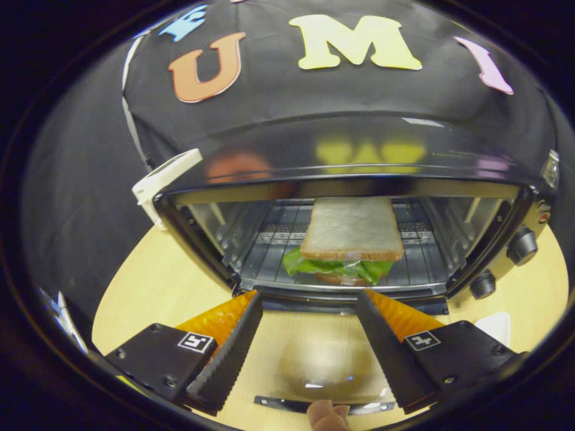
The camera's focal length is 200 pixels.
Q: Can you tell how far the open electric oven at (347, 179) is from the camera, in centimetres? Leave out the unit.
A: 10.6
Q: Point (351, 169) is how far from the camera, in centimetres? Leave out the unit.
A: 11.1
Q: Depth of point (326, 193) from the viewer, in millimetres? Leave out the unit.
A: 114
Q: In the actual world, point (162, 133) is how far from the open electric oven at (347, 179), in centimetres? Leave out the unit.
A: 65.7
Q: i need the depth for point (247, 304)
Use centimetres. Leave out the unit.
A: 12.3
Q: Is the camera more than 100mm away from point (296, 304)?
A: Yep
